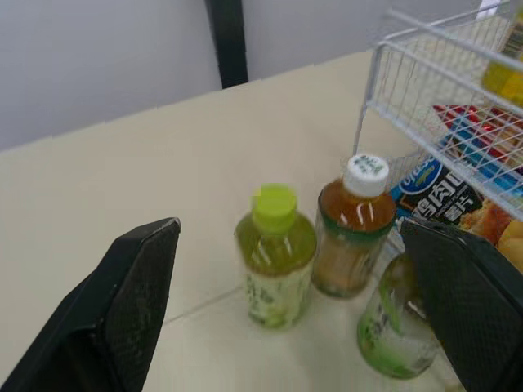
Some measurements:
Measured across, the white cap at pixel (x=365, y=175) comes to 2.8 centimeters.
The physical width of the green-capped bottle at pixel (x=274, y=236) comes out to 5.2 centimeters.
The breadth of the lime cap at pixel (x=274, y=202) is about 2.7 centimeters.
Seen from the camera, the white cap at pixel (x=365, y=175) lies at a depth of 21.7 centimeters.
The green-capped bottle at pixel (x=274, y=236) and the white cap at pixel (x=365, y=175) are 7.4 centimeters apart.
